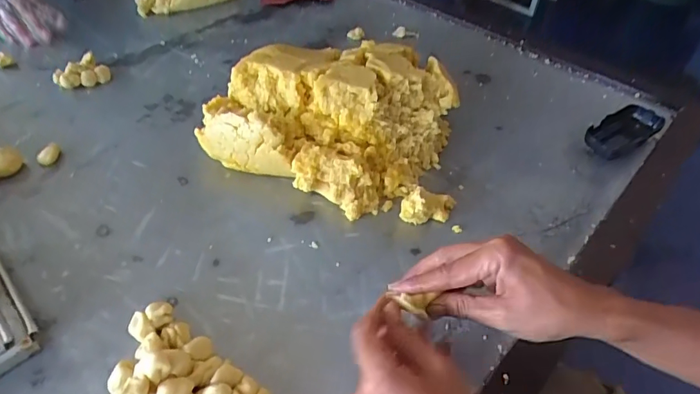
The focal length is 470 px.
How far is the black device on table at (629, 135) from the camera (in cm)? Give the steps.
Opposite edges: (594, 152), (655, 112)
True size: about 9.5 cm
Size in pixels = sqrt((655 - 594)^2 + (152 - 112)^2) = 73 px
Depth = focal length * true size / size in pixels = 470 * 9.5 / 73 = 61.2 cm
